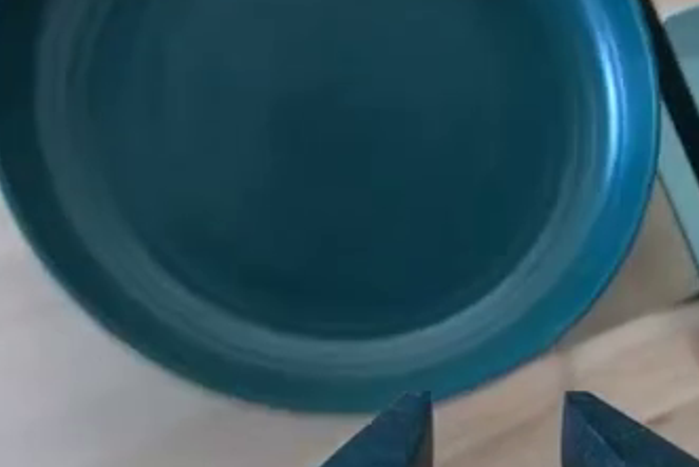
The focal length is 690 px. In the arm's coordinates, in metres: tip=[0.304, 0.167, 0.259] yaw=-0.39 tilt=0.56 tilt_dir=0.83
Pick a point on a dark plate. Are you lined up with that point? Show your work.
Dark plate: pixel (317, 140)
Where the gripper would land: (399, 425)
Gap right in the image ≈ -0.030 m
Gap up in the image ≈ 0.088 m
Image right, in the arm's axes = (cos(yaw), sin(yaw)) = (cos(-0.39), sin(-0.39)) = (0.925, -0.380)
Image up, in the arm's axes = (-sin(yaw), cos(yaw)) = (0.380, 0.925)
Move = gap right * image right + gap up * image up = -0.030 * (0.925, -0.380) + 0.088 * (0.380, 0.925) = (0.006, 0.093) m
Goal = tip + move = (0.304, 0.167) + (0.006, 0.093) = (0.310, 0.260) m
Length of the move = sqrt(0.006^2 + 0.093^2) = 0.093 m
Lined up (within 0.02 m)? 0.093 >= 0.02, so no
